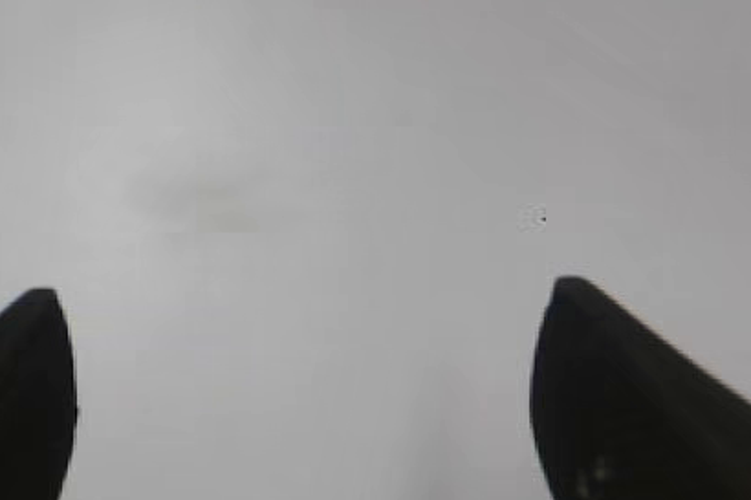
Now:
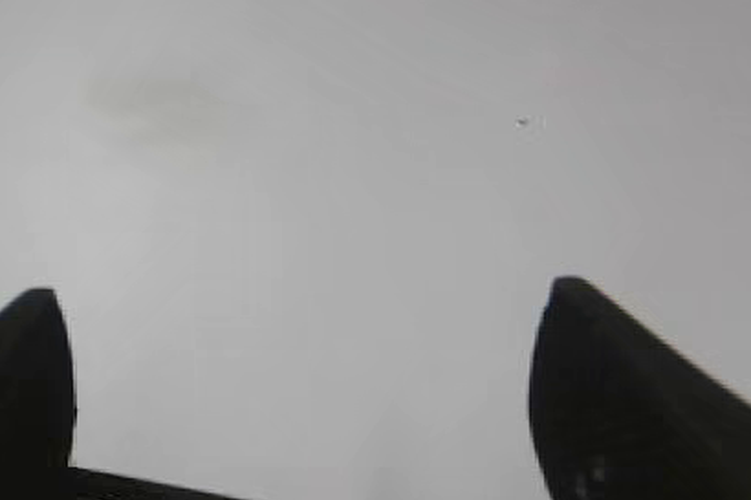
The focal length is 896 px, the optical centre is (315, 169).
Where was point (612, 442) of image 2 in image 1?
on the gripper
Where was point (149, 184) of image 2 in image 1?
[189, 279]
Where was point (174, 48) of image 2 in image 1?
[211, 144]
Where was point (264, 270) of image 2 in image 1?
[298, 364]
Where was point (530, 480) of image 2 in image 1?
out of view
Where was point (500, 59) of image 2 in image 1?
[526, 153]
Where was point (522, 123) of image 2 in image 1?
[546, 219]
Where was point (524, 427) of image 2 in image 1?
out of view
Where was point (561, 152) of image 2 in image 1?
[583, 248]
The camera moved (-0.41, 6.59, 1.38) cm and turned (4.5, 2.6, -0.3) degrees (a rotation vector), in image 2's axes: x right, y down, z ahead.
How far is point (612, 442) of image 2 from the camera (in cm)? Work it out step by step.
Same point in image 1: it moves with the camera, so can't triangulate
Depth ≈ 9.6 cm
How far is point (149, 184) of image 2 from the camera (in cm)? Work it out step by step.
Same point in image 1: (189, 279)
Lens distortion: small
Corrected for the turn = (189, 279) rotated by (-4.5, -2.6, 0.3) degrees = (145, 352)
Parallax in y = 352 − 184 = 168 px
Pixels from centre = 352 − 169 = 183 px
Depth = (focal length × move down − pixels from centre × move ahead) / parallax = (896 × 6.59 − 183 × 1.38) / 168 = (5904.64 − 252.54) / 168 = 5652.1 / 168 = 33.6 cm
